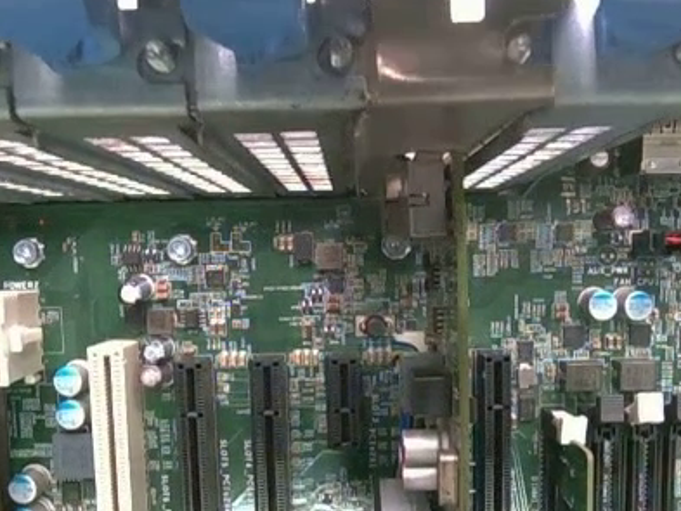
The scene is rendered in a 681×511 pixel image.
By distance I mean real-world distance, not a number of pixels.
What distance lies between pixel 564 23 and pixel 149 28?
47 mm

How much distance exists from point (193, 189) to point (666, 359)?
136 mm

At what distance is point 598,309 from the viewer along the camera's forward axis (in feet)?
0.59

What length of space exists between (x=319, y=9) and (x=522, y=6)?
0.02m

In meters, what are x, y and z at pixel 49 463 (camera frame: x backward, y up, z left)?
(-0.191, -0.059, 0.082)

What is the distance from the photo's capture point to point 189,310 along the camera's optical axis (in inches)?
7.47

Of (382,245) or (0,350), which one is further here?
(382,245)

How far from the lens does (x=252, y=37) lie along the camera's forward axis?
74mm

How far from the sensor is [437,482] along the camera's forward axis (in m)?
0.13

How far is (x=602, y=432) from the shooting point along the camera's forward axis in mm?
174

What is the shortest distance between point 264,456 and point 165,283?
55 millimetres

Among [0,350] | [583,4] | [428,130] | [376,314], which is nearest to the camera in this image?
[583,4]

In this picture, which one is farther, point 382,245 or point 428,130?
point 382,245

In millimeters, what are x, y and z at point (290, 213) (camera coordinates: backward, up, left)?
(-191, 11, 14)

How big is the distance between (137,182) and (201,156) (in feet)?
0.14

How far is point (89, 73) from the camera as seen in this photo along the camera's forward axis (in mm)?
81

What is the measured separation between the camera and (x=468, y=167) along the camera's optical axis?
14.0 centimetres

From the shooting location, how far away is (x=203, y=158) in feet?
0.39

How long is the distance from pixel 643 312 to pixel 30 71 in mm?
158

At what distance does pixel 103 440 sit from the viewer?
178 mm

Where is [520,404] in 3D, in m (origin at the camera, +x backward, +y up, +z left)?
(-0.187, -0.042, -0.051)

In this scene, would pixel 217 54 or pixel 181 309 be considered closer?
pixel 217 54

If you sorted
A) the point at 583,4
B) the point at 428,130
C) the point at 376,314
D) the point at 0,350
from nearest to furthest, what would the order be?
1. the point at 583,4
2. the point at 428,130
3. the point at 0,350
4. the point at 376,314
